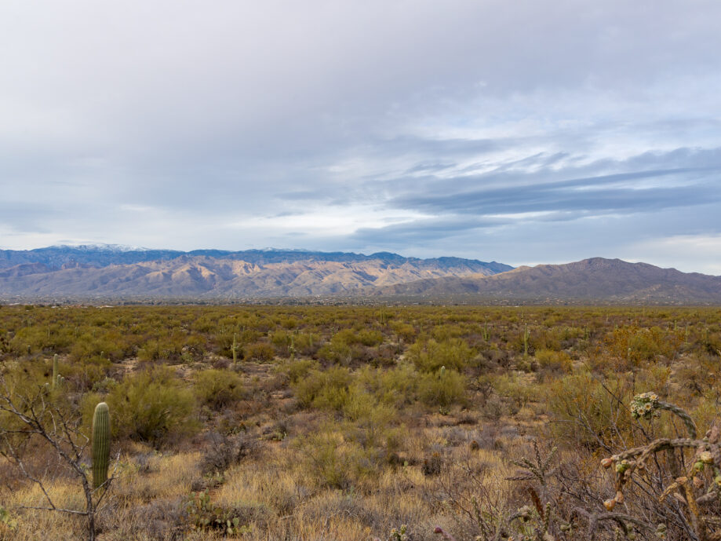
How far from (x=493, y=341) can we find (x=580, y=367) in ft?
43.5

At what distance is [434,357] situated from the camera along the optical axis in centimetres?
1605

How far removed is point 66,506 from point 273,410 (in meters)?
6.78

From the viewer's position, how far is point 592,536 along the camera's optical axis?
1.86 metres

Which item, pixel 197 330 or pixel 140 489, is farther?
pixel 197 330

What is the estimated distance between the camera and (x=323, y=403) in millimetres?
11627

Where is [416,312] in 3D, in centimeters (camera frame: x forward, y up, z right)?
(4947, -552, 719)

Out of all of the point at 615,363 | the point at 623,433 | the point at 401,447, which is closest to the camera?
the point at 615,363

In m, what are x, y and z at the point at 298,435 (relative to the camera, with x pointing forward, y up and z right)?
(9.09, -3.82, -1.41)

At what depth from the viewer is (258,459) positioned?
8151 mm

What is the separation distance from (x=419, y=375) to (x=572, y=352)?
11.6m

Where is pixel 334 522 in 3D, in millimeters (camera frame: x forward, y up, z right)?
(4969, -3192, -316)

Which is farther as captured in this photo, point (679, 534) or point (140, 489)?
point (140, 489)

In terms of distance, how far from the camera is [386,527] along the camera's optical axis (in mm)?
4792

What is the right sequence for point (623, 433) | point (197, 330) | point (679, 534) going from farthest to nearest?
point (197, 330) → point (623, 433) → point (679, 534)

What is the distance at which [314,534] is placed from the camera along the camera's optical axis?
4.48 m

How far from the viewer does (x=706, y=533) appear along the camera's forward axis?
168cm

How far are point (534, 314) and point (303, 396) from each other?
40606 mm

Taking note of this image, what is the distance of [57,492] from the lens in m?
5.97

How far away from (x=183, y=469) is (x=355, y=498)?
12.1ft

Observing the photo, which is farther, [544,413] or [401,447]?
[544,413]

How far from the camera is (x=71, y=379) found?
14.2m

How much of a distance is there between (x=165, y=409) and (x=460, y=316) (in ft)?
116
